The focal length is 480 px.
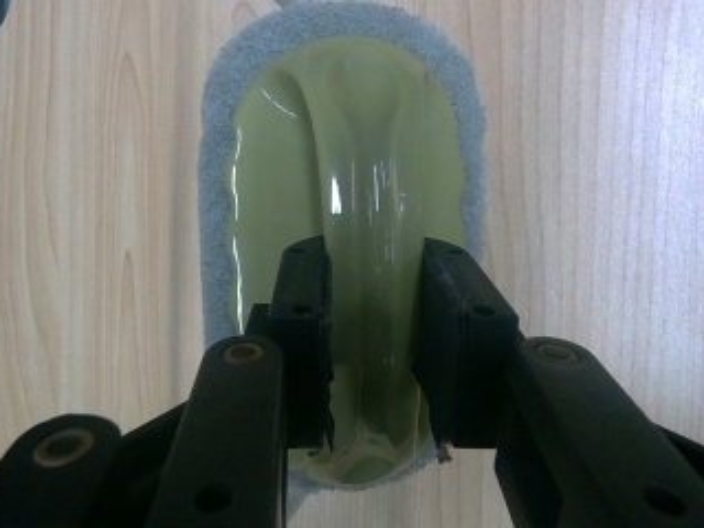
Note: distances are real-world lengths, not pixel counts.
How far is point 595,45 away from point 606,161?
0.139 ft

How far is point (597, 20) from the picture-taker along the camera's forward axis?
0.176 meters

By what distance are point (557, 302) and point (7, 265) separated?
27.9 centimetres

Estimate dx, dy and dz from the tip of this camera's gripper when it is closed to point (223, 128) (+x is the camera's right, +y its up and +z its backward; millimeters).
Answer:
(-37, 43, -8)

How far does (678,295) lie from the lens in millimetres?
174

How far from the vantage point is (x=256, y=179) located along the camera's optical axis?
11.4cm

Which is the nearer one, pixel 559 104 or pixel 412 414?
pixel 412 414

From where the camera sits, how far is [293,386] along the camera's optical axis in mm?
79

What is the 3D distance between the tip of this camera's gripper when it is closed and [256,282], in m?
0.029

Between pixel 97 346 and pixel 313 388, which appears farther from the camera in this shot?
pixel 97 346

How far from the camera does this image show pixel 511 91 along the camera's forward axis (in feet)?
0.608

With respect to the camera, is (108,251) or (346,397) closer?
(346,397)

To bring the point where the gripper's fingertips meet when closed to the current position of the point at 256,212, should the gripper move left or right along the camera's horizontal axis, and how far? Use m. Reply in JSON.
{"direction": "left", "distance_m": 0.027}

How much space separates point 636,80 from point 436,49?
0.293 ft

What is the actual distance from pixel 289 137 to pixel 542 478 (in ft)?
0.272

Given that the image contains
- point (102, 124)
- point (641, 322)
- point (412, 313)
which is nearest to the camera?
point (412, 313)

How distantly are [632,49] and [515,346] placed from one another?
15.1 cm

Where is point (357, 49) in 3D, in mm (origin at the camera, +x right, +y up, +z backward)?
(1, 45, -101)

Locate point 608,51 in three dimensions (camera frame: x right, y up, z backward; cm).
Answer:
(9.2, 7.7, -17.6)

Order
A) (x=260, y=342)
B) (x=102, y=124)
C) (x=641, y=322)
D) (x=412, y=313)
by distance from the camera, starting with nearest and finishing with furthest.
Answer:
(x=260, y=342), (x=412, y=313), (x=641, y=322), (x=102, y=124)

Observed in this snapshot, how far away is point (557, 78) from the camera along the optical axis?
0.181m

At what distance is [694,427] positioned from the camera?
0.175 meters

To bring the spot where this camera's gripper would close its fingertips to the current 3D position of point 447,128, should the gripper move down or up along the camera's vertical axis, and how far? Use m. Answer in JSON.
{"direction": "up", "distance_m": 0.041}

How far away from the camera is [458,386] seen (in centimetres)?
8.0

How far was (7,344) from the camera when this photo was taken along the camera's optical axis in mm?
258

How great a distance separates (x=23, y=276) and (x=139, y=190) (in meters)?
0.091

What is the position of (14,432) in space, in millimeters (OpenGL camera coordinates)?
(-193, -96, -261)
